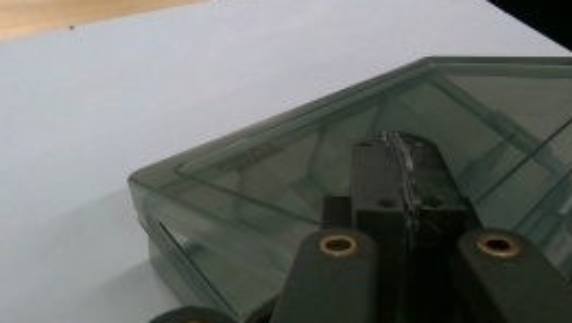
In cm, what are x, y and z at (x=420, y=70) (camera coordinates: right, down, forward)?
(7.6, -5.1, 26.0)

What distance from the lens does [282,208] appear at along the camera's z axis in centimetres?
15.6

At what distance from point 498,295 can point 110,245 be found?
0.610 ft

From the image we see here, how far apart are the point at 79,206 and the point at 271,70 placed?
0.517ft

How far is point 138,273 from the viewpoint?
0.675 ft

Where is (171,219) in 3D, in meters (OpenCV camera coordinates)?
(-0.041, 0.021, 0.177)

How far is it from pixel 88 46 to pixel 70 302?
176mm

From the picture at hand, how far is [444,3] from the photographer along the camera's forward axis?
0.471 metres

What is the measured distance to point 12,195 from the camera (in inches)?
8.82

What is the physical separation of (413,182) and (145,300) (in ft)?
0.477

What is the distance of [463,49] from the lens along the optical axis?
1.349 feet

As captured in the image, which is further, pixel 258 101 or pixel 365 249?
pixel 258 101

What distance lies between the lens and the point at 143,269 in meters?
0.208

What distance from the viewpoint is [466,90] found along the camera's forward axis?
0.226 metres

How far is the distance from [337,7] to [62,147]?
26.3 cm

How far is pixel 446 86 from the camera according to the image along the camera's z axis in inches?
9.32

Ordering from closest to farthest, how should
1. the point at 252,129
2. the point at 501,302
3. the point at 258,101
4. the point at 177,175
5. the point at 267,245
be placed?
the point at 501,302 → the point at 267,245 → the point at 177,175 → the point at 252,129 → the point at 258,101

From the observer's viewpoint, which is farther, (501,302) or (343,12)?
(343,12)

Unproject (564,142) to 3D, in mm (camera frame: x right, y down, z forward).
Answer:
(100, -7, 159)

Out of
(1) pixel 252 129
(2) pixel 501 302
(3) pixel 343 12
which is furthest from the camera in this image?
(3) pixel 343 12

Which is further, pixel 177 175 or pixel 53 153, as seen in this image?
pixel 53 153

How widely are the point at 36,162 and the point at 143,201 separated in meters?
0.085

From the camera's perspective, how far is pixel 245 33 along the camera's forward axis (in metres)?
0.357
